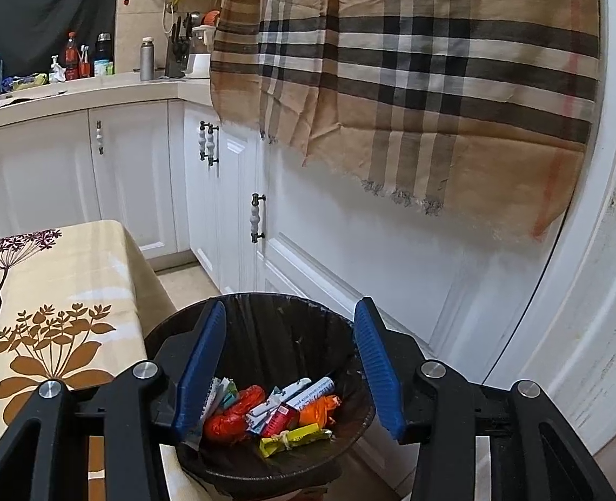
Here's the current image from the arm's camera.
The camera's distance to the point at (66, 153) comes out to 34.5in.
Looking at the point at (351, 157) and the point at (72, 50), what sits nearer the lens is the point at (351, 157).
Weighing the point at (374, 39) against the point at (191, 462) for camera distance, the nearer is the point at (191, 462).
